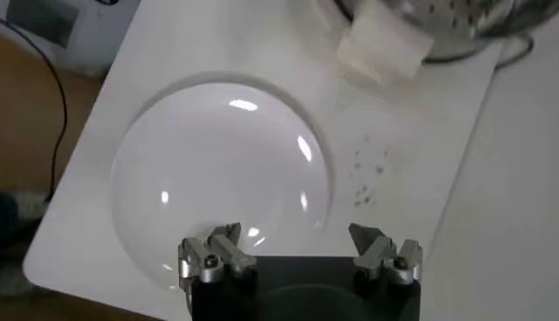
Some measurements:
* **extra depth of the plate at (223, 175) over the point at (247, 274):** 292 millimetres
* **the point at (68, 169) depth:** 399 millimetres
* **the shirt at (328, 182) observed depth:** No shirt visible
